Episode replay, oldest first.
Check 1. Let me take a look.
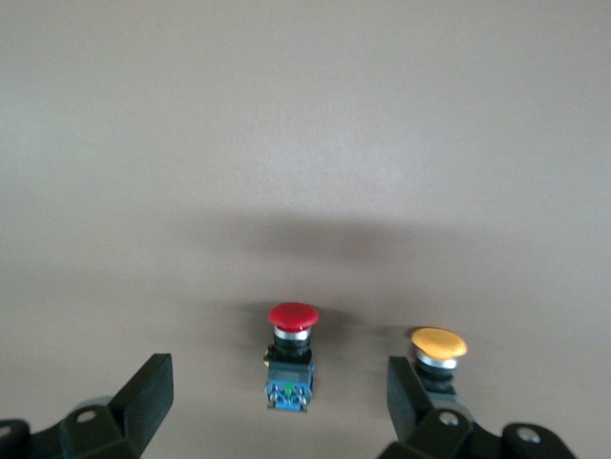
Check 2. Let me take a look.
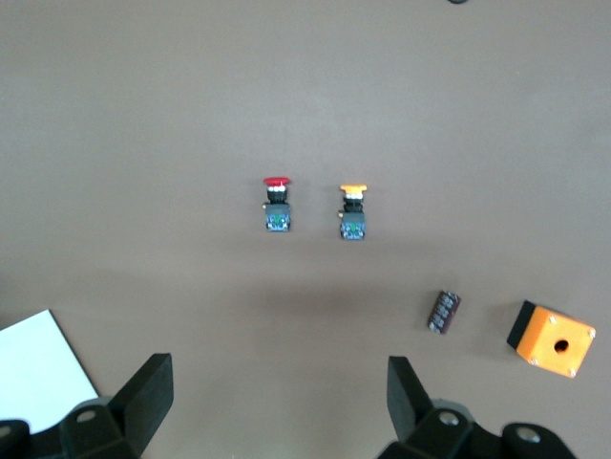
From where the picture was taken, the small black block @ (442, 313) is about 22.0 in away.
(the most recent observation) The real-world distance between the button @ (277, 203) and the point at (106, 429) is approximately 17.9 in.
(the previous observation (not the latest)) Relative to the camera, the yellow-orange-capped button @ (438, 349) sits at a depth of 10.7 in.
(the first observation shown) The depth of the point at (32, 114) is 12.0 in.
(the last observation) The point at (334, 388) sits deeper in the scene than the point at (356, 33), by 3.4 in.
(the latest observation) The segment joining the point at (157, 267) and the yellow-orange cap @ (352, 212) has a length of 12.7 in.
